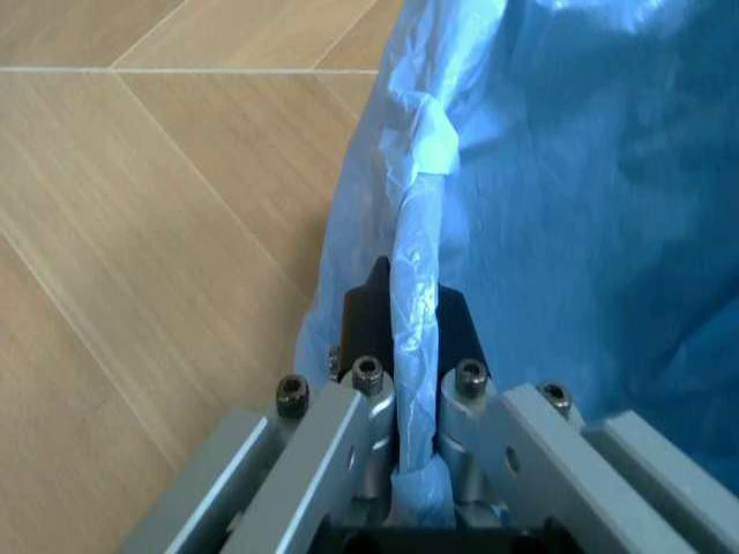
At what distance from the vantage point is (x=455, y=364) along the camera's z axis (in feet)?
0.328

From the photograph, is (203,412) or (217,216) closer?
(203,412)

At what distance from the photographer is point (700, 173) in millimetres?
166

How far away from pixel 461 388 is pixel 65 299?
35.3cm

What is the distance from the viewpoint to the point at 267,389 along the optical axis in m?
0.310

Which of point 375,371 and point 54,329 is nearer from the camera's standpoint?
point 375,371

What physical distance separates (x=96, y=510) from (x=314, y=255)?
0.223 meters

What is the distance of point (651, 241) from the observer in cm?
18.7

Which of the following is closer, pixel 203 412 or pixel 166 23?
pixel 203 412

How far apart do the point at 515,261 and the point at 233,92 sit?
0.314m

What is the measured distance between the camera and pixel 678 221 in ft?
0.585

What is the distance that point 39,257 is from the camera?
1.034ft

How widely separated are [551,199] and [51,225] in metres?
0.397

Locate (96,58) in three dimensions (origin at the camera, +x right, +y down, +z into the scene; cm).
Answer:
(-27.7, -16.8, 37.8)

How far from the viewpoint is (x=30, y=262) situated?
313 mm

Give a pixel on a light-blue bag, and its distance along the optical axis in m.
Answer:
(577, 208), 0.191 m

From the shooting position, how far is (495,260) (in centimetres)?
20.4

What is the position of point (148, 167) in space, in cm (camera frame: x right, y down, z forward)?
(-20.7, -7.8, 35.1)
